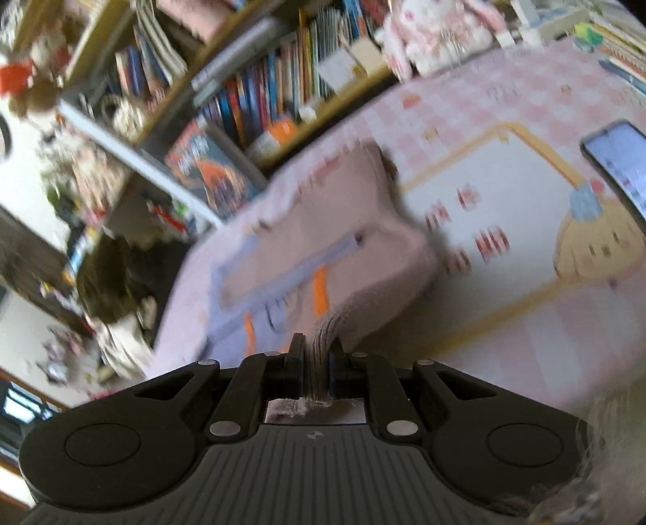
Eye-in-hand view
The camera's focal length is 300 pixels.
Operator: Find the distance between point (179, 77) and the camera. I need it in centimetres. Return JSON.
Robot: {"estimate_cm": 48.1}
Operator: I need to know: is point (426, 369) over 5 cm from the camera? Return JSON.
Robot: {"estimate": true}
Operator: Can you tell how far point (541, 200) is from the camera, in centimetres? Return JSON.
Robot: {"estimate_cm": 19.5}
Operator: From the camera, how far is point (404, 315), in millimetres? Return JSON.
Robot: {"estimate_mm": 246}
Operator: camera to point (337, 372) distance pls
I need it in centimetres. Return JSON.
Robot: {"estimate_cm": 8.9}
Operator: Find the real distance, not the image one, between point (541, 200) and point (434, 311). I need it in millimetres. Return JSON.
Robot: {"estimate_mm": 135}
